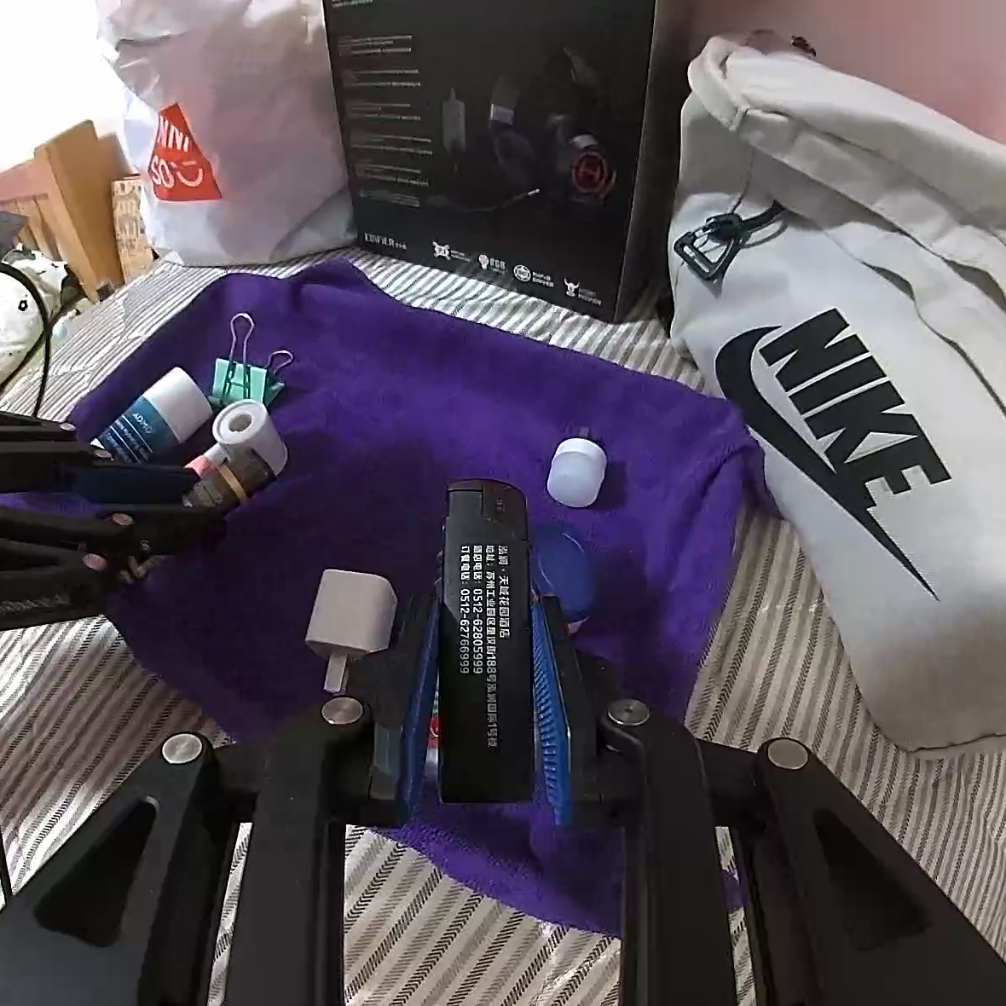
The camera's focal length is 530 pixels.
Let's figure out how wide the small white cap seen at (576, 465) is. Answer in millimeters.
23 millimeters
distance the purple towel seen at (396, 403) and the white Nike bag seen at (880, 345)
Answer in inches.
8.8 inches
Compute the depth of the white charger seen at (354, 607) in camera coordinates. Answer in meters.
0.174 meters
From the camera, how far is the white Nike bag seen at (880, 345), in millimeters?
146 millimeters
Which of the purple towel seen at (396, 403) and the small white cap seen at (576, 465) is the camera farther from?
The purple towel
